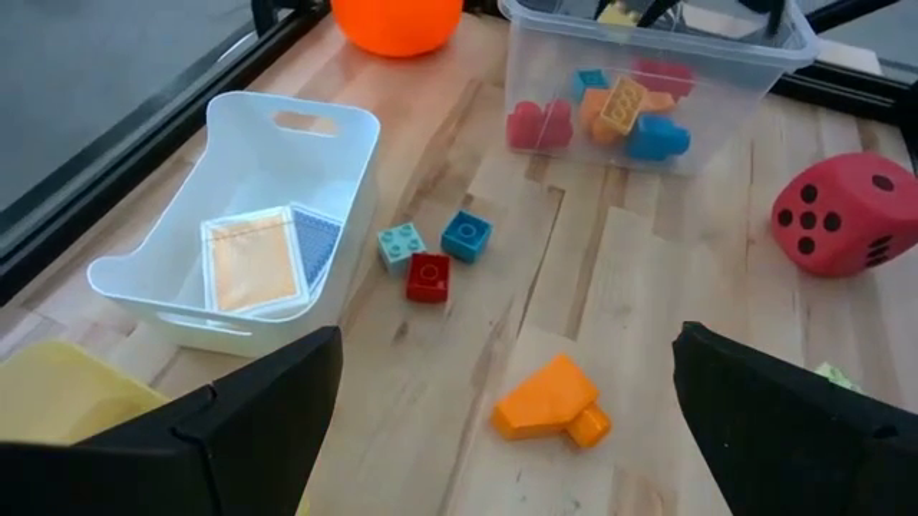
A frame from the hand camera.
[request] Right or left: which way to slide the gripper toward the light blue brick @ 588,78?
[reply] The answer is right.
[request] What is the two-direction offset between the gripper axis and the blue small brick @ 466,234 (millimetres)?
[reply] The gripper should go 8 millimetres left and 55 millimetres down.
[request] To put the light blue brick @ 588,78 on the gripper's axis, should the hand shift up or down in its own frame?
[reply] To aim directly at the light blue brick @ 588,78, the end effector must shift, in its own frame, up.
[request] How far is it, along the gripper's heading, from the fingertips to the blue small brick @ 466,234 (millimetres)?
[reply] The blue small brick @ 466,234 is 276 millimetres ahead.
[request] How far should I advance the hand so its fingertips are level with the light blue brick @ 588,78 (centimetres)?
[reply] Roughly 33.5 centimetres.
